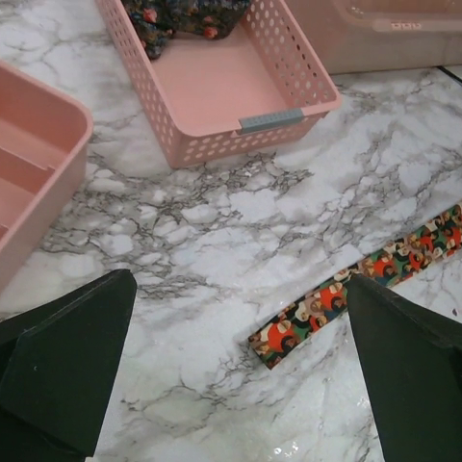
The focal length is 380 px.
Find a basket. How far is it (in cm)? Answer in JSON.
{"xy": [250, 90], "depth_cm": 50.7}
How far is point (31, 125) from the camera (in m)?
0.367
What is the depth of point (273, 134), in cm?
44.8
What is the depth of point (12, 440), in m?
0.077
